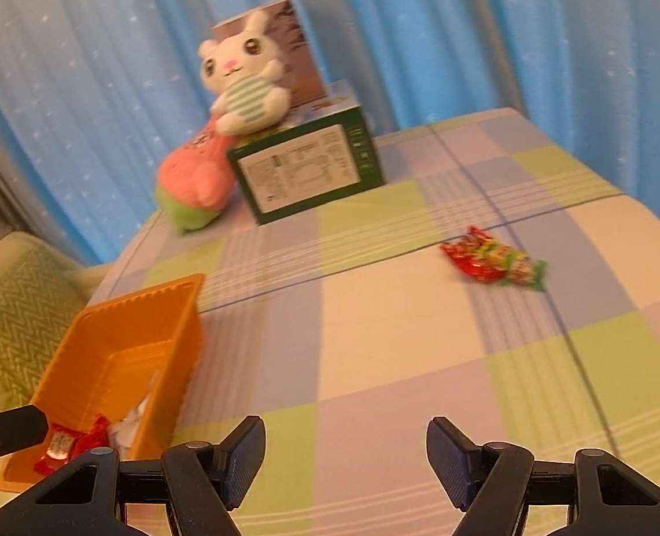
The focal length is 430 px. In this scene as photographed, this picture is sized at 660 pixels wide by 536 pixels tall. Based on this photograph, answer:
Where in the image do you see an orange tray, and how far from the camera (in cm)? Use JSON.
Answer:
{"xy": [127, 326], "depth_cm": 50.6}

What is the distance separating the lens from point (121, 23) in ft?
2.711

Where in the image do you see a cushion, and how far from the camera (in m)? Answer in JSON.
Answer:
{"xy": [14, 315], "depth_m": 1.059}

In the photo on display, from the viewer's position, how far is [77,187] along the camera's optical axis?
126.8 cm

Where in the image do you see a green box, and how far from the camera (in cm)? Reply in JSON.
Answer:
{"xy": [309, 170], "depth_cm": 61.6}

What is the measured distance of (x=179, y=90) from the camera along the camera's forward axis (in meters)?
0.935

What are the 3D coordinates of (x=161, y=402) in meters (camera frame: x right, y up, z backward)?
(-0.154, -0.117, -0.356)

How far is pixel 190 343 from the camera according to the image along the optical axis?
17.30 inches

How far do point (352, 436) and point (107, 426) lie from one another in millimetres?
262

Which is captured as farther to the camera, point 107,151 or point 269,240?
point 107,151

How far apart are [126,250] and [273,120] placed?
417 millimetres

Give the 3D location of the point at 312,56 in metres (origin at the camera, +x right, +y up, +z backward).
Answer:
(-0.031, 0.349, -0.650)

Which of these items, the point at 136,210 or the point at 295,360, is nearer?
the point at 295,360

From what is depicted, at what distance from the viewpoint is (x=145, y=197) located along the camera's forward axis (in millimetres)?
1238

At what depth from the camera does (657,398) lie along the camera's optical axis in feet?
0.792

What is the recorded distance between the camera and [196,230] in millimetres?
738

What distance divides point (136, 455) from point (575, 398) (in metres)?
0.337

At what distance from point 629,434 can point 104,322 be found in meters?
0.576

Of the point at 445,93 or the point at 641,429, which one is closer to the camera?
the point at 641,429

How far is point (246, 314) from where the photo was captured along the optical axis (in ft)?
1.629
